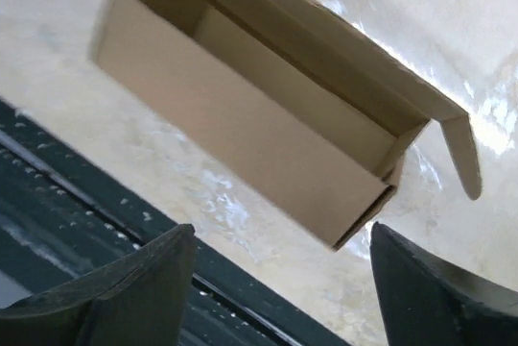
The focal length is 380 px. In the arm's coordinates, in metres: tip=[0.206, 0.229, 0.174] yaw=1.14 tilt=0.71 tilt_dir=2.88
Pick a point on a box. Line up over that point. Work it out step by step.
Box: at (268, 80)
Where the gripper would land: (295, 202)
Gap right in the image ≈ -0.033 m
Gap up in the image ≈ 0.070 m
Image right, in the arm's axes = (cos(yaw), sin(yaw)) = (cos(1.14), sin(1.14)) = (0.418, 0.909)
Image up, in the arm's axes = (-sin(yaw), cos(yaw)) = (-0.909, 0.418)
Move = gap right × image right + gap up × image up = -0.033 × (0.418, 0.909) + 0.070 × (-0.909, 0.418) = (-0.077, -0.001) m
New position = tip + move = (0.206, 0.229) + (-0.077, -0.001) = (0.129, 0.228) m
Length of the move = √((-0.077)² + (-0.001)²) = 0.077 m
Lined up already (within 0.02 m)? 0.077 ≥ 0.02, so no
